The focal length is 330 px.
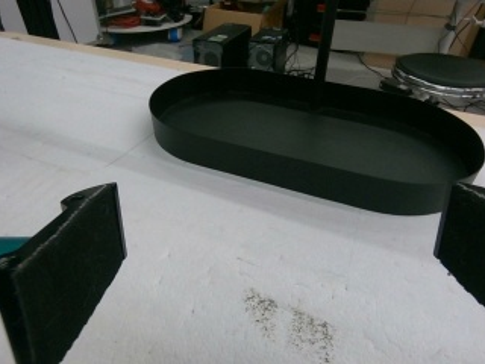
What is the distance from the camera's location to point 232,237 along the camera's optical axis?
216 millimetres

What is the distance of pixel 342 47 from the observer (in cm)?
170.3

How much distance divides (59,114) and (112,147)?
0.099 meters

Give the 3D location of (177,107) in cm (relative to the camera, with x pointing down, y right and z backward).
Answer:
(-8.1, -6.9, -35.5)

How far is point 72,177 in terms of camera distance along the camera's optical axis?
0.262 m

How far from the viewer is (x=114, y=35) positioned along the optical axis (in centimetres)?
256.4

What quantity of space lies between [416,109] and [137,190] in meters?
0.271

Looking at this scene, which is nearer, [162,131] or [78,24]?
[162,131]

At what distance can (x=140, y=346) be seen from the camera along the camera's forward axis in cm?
16.0

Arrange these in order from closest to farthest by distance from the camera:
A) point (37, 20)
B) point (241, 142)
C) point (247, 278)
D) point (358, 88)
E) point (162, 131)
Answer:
point (247, 278)
point (162, 131)
point (241, 142)
point (358, 88)
point (37, 20)

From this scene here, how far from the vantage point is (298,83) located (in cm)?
35.9

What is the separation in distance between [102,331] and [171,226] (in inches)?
3.02

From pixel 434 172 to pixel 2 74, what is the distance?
0.524 meters

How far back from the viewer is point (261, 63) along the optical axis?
5.873 feet

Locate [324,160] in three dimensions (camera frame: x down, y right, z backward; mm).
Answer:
(-19, 72, -288)

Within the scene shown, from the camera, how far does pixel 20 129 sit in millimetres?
321

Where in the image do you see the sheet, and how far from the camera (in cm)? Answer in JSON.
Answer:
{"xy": [287, 319], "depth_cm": 17.2}

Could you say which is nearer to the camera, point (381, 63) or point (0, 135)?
point (0, 135)
